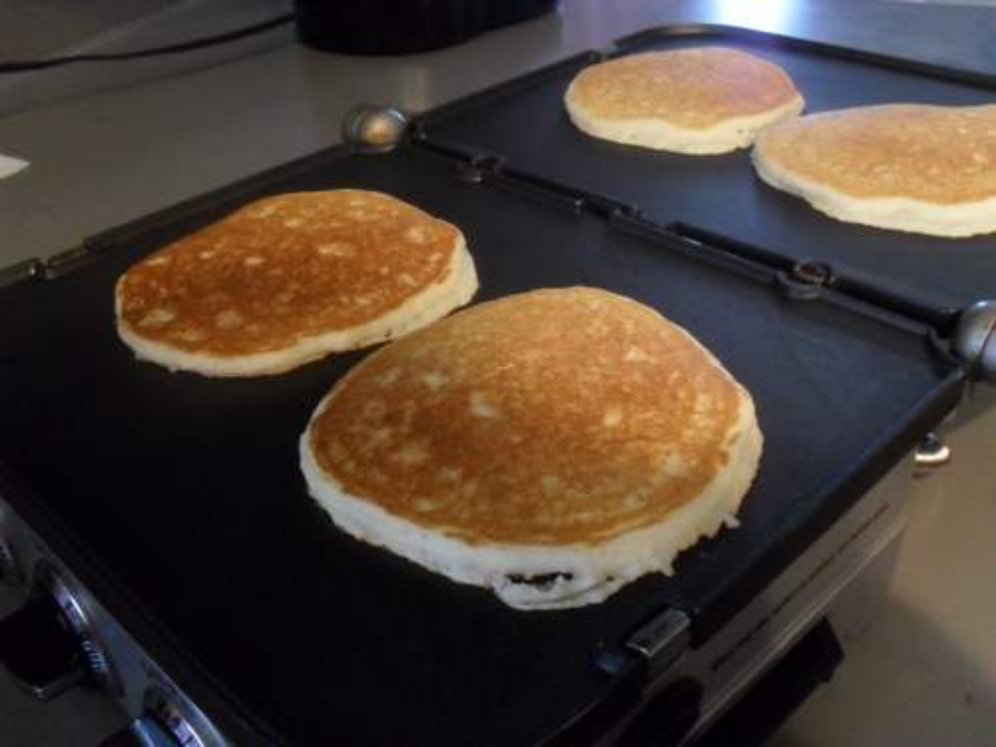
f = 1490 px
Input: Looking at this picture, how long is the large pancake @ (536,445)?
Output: 12.4 cm or so.
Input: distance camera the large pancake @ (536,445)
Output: Depth: 40.3 cm.
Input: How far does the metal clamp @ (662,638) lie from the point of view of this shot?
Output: About 35.0 cm.
